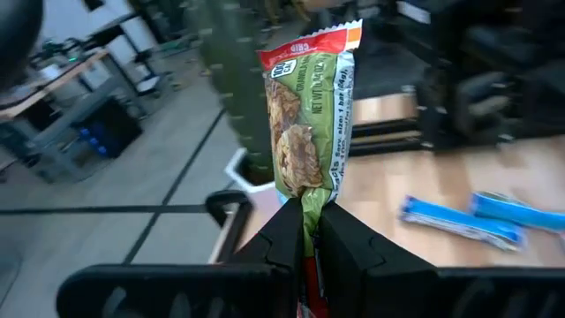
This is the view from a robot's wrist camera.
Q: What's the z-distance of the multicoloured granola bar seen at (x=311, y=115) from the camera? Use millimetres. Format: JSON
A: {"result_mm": 100}
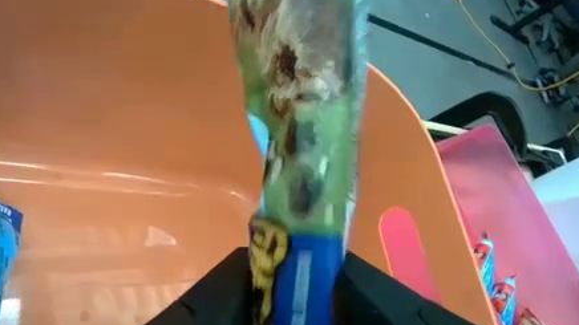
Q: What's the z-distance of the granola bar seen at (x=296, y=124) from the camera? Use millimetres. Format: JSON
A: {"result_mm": 79}
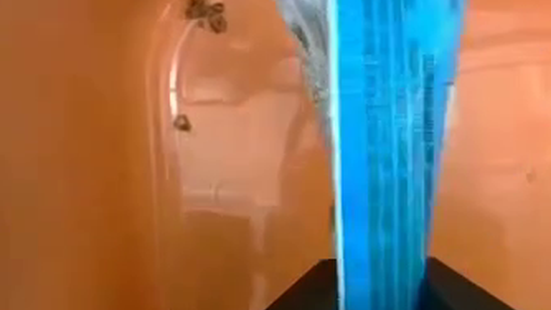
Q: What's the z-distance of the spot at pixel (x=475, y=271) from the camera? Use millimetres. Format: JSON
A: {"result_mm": 152}
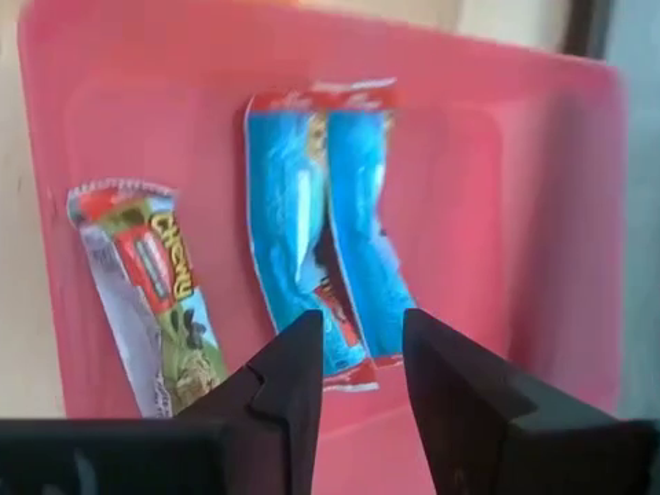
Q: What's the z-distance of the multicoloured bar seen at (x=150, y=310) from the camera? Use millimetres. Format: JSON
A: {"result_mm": 157}
